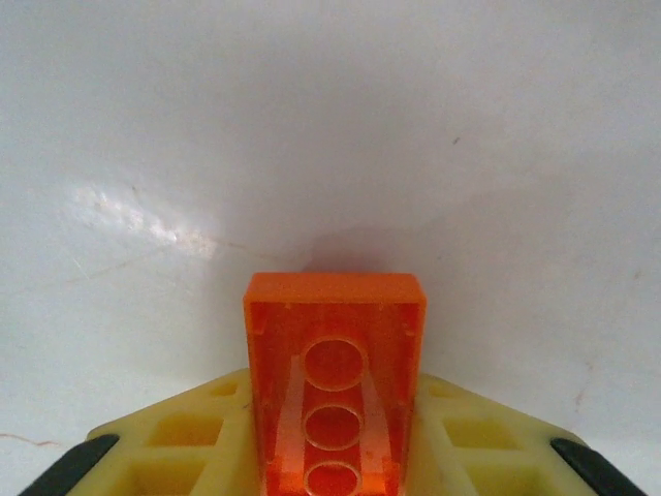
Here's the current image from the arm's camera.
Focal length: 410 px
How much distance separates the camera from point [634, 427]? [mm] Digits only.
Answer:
103
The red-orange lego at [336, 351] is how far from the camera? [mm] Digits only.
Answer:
76
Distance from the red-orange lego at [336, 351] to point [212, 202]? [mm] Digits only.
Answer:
39
